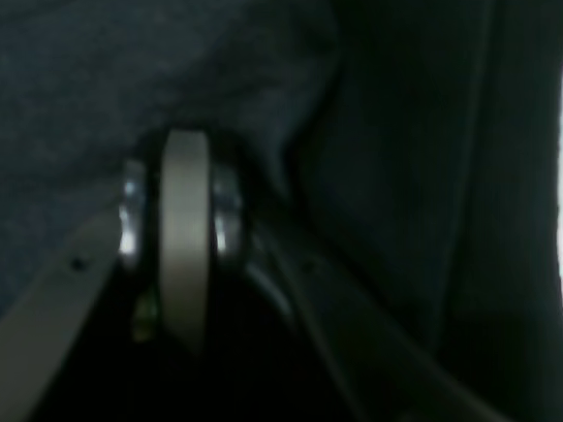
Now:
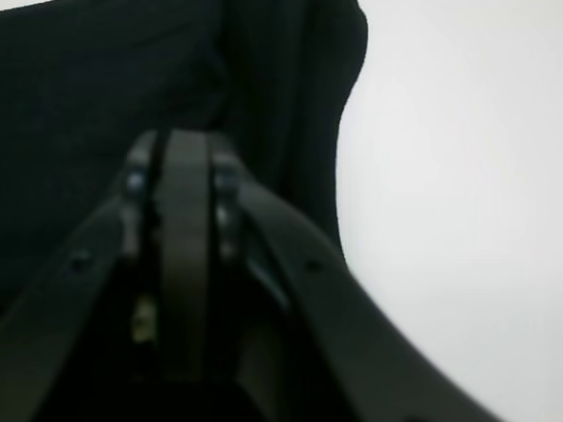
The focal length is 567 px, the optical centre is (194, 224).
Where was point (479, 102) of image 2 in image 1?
out of view
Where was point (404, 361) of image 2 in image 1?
on the gripper
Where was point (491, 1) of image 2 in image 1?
out of view
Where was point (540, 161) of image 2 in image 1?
out of view
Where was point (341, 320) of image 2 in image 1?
on the gripper
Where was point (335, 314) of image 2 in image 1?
on the gripper
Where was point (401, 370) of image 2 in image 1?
on the gripper
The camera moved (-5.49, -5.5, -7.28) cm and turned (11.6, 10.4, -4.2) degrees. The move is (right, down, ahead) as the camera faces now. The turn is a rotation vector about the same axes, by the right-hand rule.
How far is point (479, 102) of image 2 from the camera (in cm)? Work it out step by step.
Match in image 1: out of view, so can't triangulate
Estimated depth ~ 22.0 cm
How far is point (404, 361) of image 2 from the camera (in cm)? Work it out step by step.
Match in image 1: it moves with the camera, so can't triangulate
Estimated depth ~ 6.8 cm
